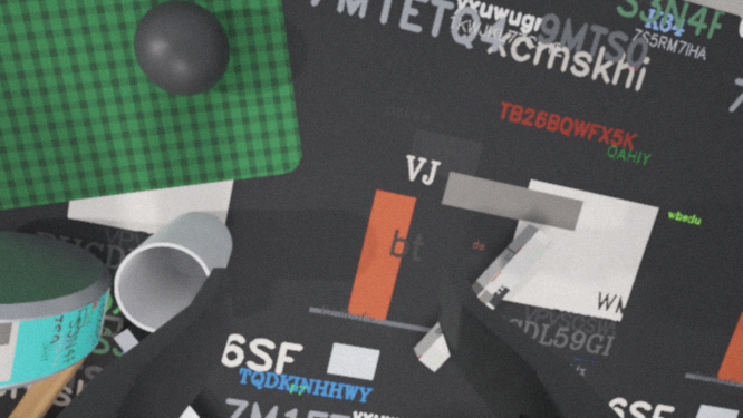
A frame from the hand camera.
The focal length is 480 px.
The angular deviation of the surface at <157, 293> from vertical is 1 degree.
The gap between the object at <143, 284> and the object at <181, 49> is 2 in.
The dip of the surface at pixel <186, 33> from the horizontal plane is 21 degrees.
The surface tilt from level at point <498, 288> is 0 degrees.
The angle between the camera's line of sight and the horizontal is 75 degrees.
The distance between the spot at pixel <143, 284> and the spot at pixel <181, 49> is 4 in.
